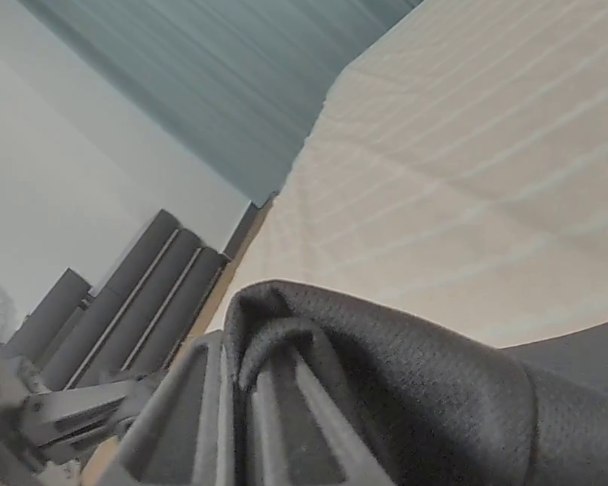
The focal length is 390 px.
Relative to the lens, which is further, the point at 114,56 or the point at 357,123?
the point at 114,56

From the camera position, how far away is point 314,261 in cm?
68.8

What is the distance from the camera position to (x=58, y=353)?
5.587 feet

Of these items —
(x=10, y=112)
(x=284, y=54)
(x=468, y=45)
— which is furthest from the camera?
(x=10, y=112)

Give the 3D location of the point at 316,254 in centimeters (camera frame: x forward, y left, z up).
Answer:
(70.6, -2.2, -2.0)

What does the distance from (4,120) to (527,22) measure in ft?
9.167

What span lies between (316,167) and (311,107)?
113.0cm

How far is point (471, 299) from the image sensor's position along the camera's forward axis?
1.284 feet

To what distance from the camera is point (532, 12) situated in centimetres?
56.6

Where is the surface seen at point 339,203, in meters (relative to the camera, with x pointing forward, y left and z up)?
(0.761, -0.069, 0.075)

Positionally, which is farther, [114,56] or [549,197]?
[114,56]

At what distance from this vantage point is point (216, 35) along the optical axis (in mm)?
1776

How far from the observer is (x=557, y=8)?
508 millimetres

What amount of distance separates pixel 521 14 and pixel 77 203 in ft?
8.161

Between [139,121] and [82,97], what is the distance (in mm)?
412

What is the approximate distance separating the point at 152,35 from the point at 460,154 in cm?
199.5

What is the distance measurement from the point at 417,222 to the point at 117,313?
74.12 inches

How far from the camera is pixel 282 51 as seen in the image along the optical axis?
5.797 feet

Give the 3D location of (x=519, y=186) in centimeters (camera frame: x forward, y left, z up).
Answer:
(41.7, -24.1, 5.1)

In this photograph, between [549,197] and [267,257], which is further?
[267,257]

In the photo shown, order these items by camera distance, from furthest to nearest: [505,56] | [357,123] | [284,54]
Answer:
[284,54]
[357,123]
[505,56]

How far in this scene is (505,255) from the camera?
38.5 cm

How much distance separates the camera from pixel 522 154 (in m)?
0.437
